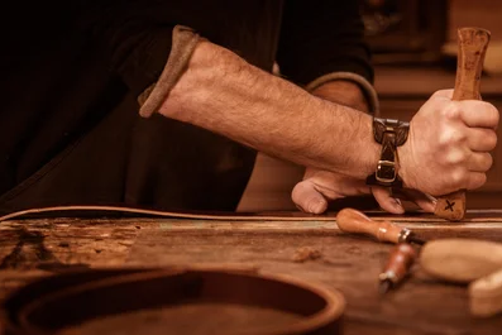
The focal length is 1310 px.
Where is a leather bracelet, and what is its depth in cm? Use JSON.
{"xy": [388, 151], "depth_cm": 137.7}
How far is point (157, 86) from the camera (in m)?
1.331
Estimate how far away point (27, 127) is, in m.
1.517
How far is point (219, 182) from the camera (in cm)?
164.5
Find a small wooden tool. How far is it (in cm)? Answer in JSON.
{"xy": [464, 91], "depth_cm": 130.6}
